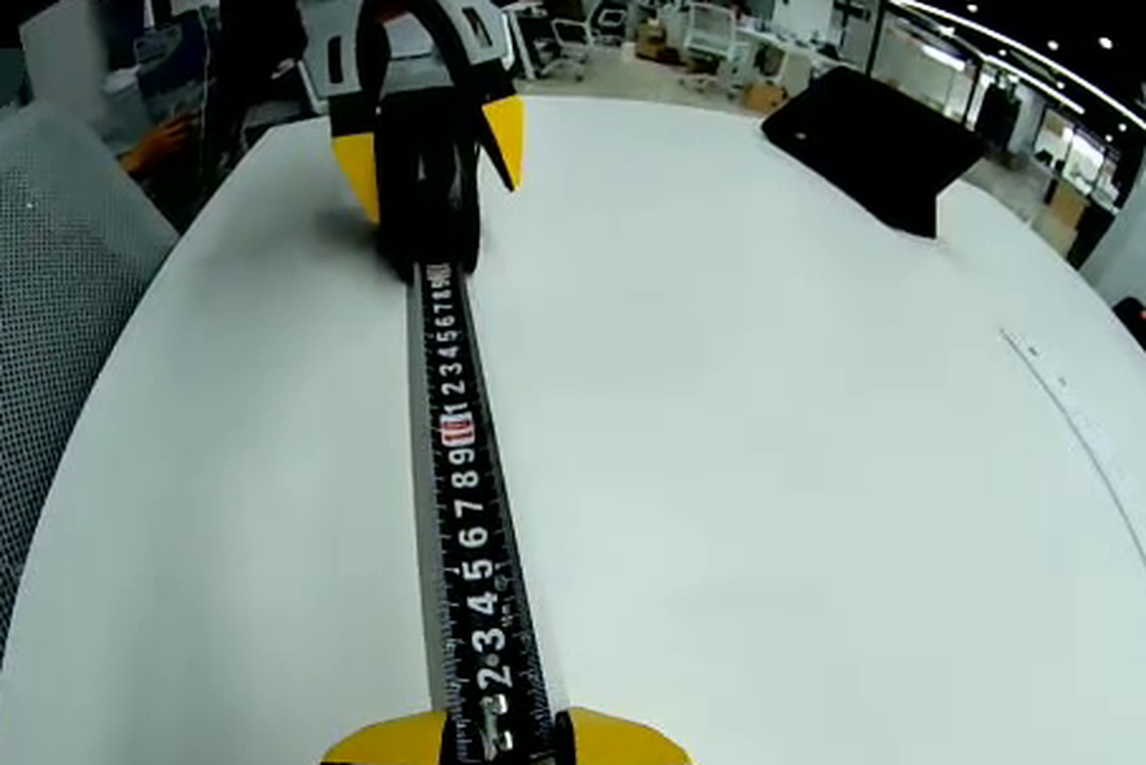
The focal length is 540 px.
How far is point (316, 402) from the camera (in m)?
0.20
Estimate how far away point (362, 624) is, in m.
0.14
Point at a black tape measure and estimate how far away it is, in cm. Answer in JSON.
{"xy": [498, 710], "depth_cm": 11.5}
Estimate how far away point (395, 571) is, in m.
0.15
